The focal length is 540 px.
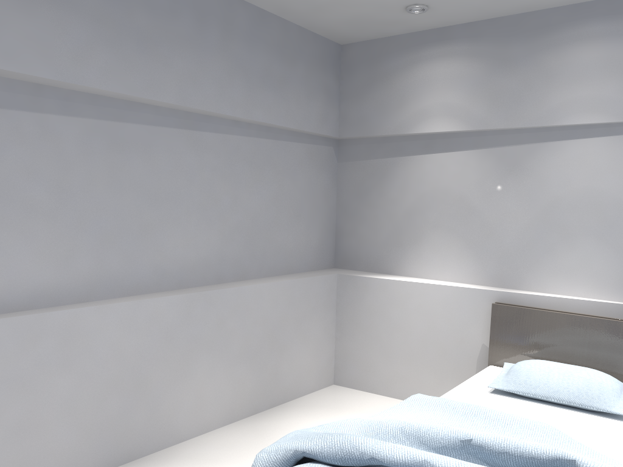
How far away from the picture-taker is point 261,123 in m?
3.74

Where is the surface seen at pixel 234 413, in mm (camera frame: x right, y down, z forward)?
(-507, 1183, 3551)

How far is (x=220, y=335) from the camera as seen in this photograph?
3.42m

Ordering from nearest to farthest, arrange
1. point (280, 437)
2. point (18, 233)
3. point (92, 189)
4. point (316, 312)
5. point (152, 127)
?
point (18, 233) < point (92, 189) < point (152, 127) < point (280, 437) < point (316, 312)

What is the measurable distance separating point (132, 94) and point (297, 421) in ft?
7.52

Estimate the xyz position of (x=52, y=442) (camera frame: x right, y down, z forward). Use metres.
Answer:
(-1.27, 1.03, 2.65)

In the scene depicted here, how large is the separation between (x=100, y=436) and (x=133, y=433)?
200mm

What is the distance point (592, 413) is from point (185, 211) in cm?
253

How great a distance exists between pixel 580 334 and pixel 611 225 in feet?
2.31

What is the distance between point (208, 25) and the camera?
3250mm

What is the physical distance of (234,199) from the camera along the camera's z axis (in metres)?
3.67

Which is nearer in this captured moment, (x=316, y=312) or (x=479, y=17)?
(x=479, y=17)

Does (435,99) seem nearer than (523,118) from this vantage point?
No

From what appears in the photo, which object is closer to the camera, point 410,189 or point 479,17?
point 479,17

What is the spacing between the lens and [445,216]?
4014mm

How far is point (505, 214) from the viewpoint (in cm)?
374

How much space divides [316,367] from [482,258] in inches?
58.9

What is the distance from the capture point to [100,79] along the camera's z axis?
270cm

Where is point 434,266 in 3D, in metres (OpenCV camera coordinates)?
(0.93, 0.25, 4.08)

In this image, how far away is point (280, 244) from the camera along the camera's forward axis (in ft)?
13.4

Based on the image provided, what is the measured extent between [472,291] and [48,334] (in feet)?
8.67

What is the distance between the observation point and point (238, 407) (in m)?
3.58

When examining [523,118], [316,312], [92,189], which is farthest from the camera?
[316,312]
